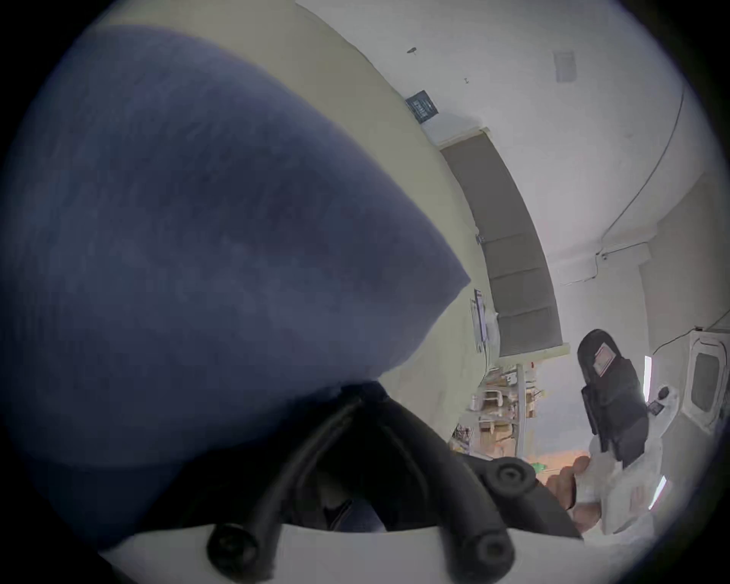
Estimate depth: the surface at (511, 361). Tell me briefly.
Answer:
It's roughly 71.9 cm from the lens.
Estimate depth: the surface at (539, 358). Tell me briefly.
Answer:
It's roughly 65.9 cm from the lens.
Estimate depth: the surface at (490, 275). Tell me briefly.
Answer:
It's roughly 79.5 cm from the lens.
